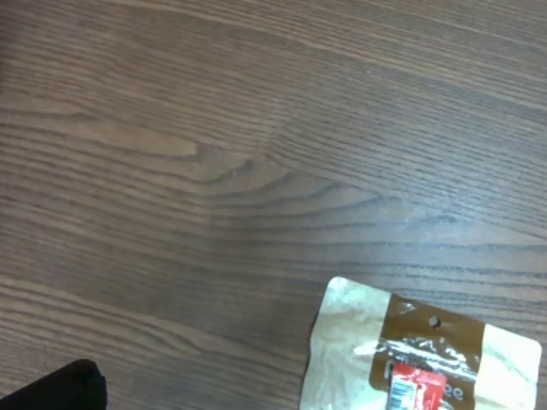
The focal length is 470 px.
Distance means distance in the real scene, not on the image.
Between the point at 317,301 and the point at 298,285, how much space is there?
1.7 centimetres

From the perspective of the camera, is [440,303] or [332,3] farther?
[332,3]

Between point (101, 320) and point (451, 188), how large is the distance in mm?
259

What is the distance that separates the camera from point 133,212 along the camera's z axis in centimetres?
34.6

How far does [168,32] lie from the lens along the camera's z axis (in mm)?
353

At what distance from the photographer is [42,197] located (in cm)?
35.6

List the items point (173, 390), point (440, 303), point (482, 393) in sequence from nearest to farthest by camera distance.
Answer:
point (482, 393) < point (440, 303) < point (173, 390)

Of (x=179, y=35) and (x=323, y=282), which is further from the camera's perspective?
(x=179, y=35)

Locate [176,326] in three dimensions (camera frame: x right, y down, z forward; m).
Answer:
(-0.065, 0.084, 0.336)

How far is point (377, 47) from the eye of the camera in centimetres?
33.2

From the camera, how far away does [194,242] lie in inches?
13.33

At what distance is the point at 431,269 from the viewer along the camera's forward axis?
31.4 centimetres

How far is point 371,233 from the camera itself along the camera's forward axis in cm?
32.2

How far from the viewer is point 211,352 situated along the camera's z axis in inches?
13.04

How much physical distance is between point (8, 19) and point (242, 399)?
31.2cm

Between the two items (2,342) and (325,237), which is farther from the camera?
(2,342)

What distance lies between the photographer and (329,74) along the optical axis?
33.5 centimetres

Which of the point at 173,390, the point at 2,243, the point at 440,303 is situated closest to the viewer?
the point at 440,303

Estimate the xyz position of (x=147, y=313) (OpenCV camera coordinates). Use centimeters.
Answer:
(-8.4, 7.5, 33.9)

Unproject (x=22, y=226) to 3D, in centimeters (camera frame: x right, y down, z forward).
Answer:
(-17.0, 1.5, 35.6)

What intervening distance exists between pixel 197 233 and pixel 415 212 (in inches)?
5.98

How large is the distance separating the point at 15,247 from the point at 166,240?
10.4cm

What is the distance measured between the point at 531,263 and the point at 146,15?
1.062 ft
